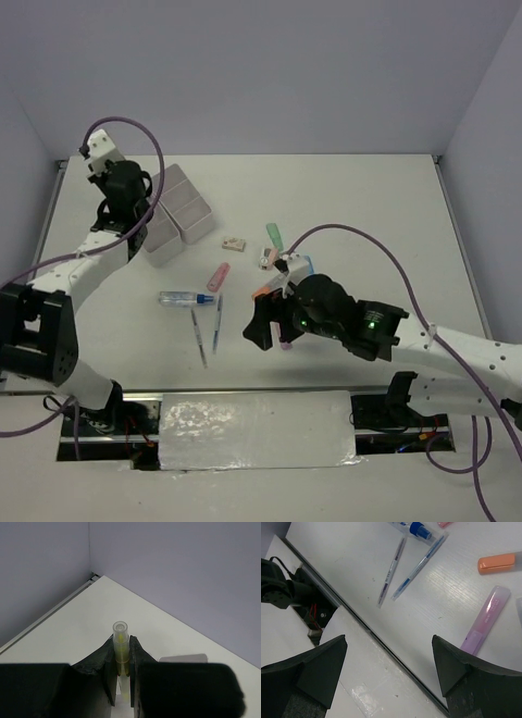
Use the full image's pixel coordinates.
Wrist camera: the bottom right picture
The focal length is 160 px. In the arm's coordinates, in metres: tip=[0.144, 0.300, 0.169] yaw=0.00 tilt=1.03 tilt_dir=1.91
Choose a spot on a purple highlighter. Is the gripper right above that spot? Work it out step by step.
Purple highlighter: at (485, 621)
Where the gripper would land: (434, 634)
Offset right in the image ≈ 0.079 m
Offset up in the image ≈ 0.021 m
Image right, in the arm's axes = (cos(yaw), sin(yaw)) = (cos(0.00), sin(0.00)) = (1.000, 0.000)
Image up, in the arm's axes = (-sin(yaw), cos(yaw)) = (0.000, 1.000)
Move = offset right * image right + offset up * image up = 0.079 * (1.000, 0.000) + 0.021 * (0.000, 1.000) = (0.079, 0.021) m
New position = tip + move = (0.144, 0.300) + (0.079, 0.021) = (0.223, 0.321) m
Distance to move = sqrt(0.079^2 + 0.021^2) = 0.082 m
Lined up (within 0.02 m)? 0.082 >= 0.02, so no
